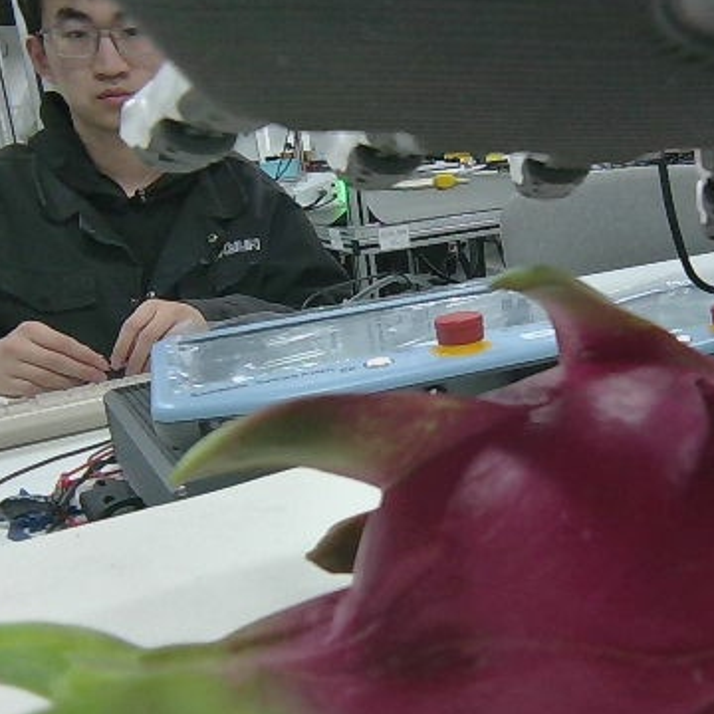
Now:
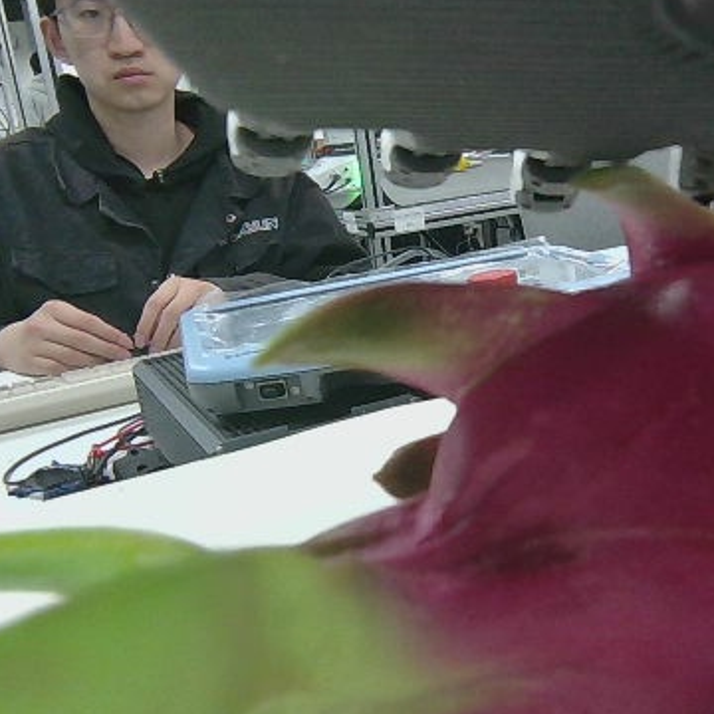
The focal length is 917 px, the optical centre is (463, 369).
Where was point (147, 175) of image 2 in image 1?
[130, 193]
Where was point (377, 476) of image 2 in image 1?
[310, 555]
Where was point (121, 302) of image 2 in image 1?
[100, 320]
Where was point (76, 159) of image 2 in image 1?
[58, 176]
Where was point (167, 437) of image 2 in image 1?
[134, 469]
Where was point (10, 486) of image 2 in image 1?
out of view
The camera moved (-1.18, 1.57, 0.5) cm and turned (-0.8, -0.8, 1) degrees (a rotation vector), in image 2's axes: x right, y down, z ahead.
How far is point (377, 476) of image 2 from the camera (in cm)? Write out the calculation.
Same point in image 1: (310, 555)
Lens distortion: small
Without the rotation = (310, 555) rotated by (0.8, 0.8, -1) degrees = (327, 544)
Parallax in y = 544 − 476 = 68 px
Pixels from centre = 544 − 369 = 175 px
Depth = (focal length × move down − pixels from centre × move ahead) ÷ parallax = (917 × 1.57 − 175 × 0.5) ÷ 68 = (1439.69 − 87.5) ÷ 68 = 1352.19 ÷ 68 = 19.9 cm
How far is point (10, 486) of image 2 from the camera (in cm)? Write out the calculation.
Same point in image 1: out of view, so can't triangulate
Estimated depth ≈ 60.8 cm
